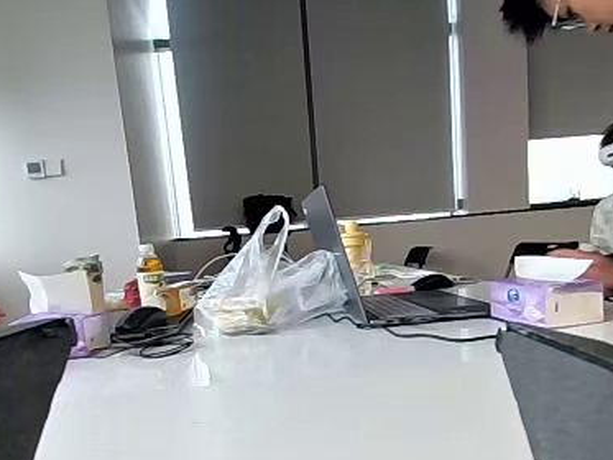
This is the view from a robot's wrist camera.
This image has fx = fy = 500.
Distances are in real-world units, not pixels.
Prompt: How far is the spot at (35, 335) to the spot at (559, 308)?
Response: The real-world distance between the spot at (35, 335) and the spot at (559, 308) is approximately 75.7 centimeters.

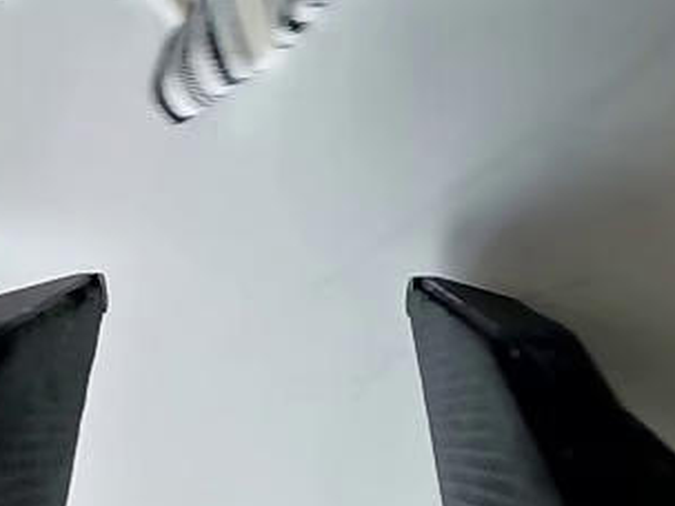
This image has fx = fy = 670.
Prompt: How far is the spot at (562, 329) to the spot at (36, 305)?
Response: The real-world distance between the spot at (562, 329) and the spot at (36, 305) is approximately 6.0 centimeters.

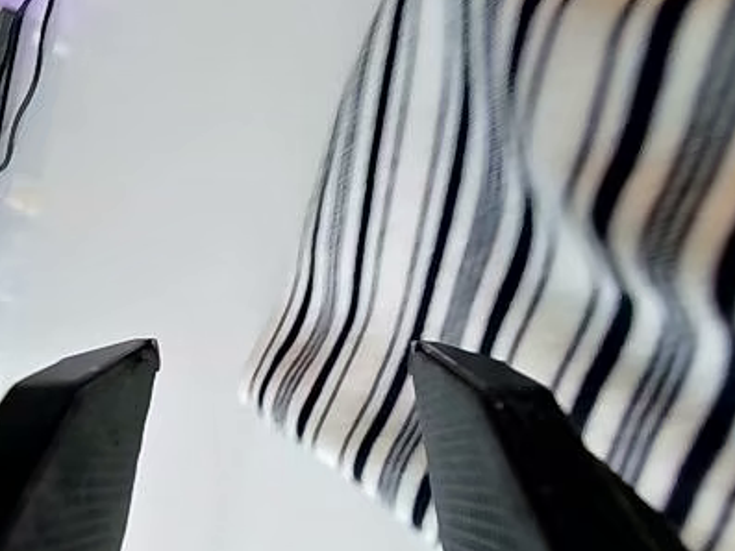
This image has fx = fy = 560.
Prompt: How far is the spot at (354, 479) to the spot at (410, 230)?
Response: The real-world distance between the spot at (354, 479) and the spot at (410, 230) is approximately 7.2 centimeters.

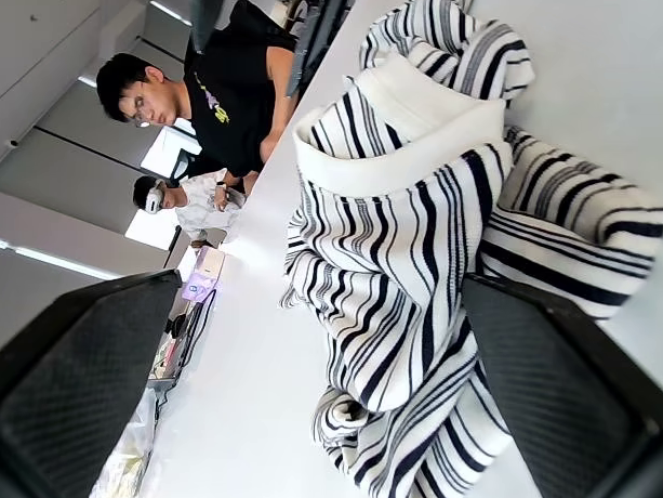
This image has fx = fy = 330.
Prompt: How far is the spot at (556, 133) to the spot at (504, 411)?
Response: The real-world distance between the spot at (556, 133) and the spot at (504, 411) is approximately 13.1 centimeters.

